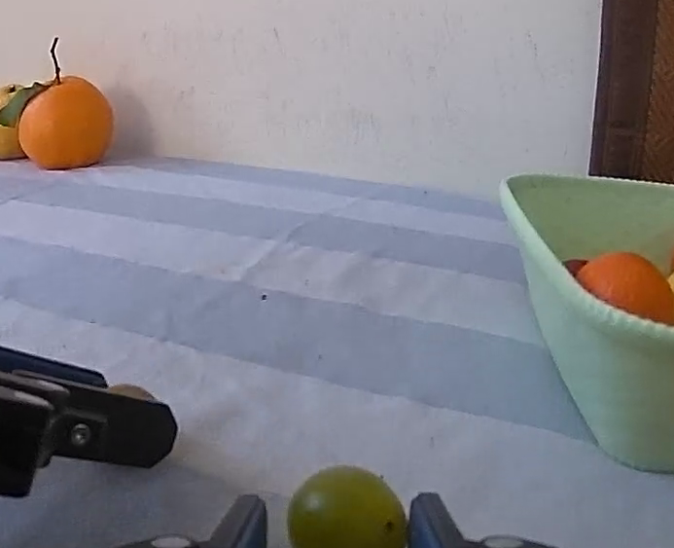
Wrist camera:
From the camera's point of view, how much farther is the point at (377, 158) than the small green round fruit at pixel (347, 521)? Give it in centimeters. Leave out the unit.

42.4

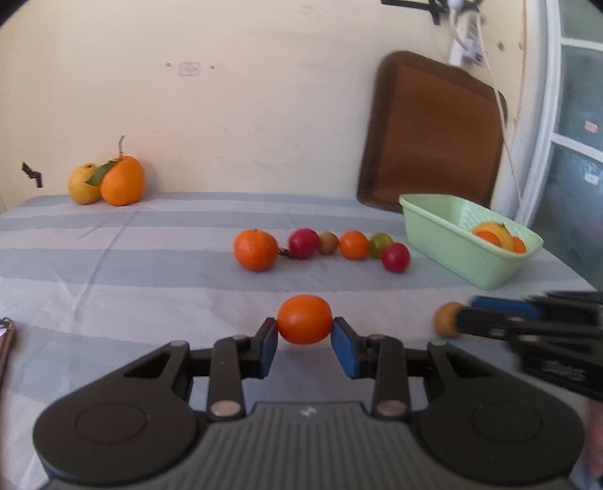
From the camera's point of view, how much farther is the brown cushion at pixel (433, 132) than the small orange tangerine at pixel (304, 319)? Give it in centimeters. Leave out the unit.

34.0

